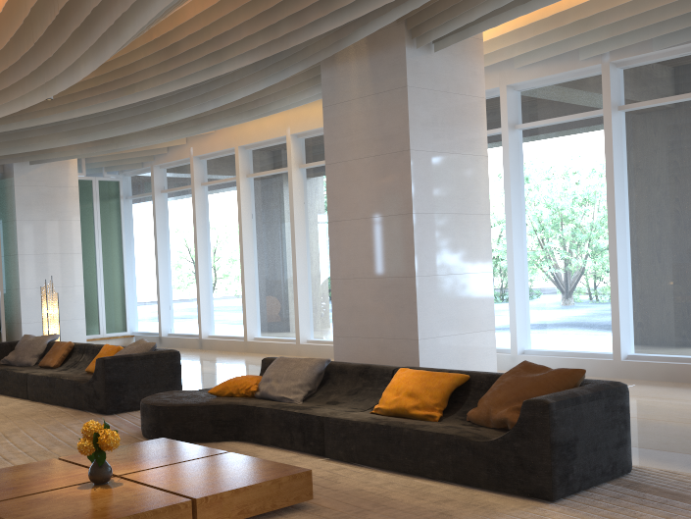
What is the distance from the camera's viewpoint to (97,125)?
1308 cm

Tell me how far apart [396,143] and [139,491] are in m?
5.06

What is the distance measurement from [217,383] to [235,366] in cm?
184

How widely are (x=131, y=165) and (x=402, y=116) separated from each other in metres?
9.67

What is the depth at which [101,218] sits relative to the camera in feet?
56.7

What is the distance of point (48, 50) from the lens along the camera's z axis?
29.3ft

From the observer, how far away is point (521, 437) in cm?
491

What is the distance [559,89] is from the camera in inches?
411

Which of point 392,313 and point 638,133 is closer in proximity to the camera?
point 392,313

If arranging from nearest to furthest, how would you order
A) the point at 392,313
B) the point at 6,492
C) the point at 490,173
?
the point at 6,492, the point at 392,313, the point at 490,173

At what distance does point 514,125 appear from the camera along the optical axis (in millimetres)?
10813

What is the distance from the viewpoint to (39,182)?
15911 mm

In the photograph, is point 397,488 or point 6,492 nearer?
point 6,492

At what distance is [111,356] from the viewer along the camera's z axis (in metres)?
8.62

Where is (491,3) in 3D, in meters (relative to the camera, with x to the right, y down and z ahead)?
(1.24, -2.18, 7.52)

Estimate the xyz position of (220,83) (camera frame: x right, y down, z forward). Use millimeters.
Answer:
(-1550, -2162, 10754)

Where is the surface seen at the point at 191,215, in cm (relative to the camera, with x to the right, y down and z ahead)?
(-288, -82, 1621)

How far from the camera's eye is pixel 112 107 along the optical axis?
1091 centimetres

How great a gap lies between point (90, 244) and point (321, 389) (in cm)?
1118

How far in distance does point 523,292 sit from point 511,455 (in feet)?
19.8

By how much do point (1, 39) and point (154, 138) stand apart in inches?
185

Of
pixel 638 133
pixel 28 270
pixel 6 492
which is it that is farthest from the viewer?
pixel 28 270
